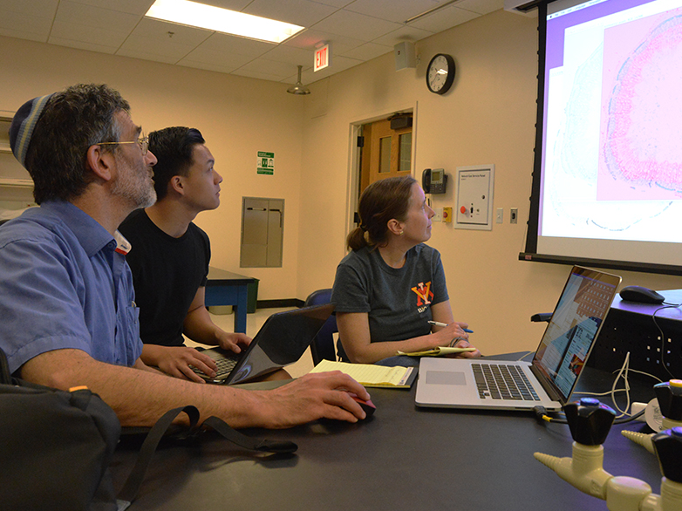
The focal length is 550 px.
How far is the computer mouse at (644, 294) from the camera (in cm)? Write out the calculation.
Endpoints: (619, 292), (664, 298)
Physical span ~ 12.6 cm
Span in pixels = sqrt((664 - 619)**2 + (298 - 292)**2) = 45 px
Distance = focal length * physical span / span in pixels = 550 * 12.6 / 45 = 154.0 cm
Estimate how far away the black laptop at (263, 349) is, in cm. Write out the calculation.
Endpoints: (198, 375), (334, 307)
Physical span ~ 34.4 cm
Span in pixels = sqrt((334 - 198)**2 + (375 - 307)**2) = 152 px
Distance = focal length * physical span / span in pixels = 550 * 34.4 / 152 = 124.5 cm
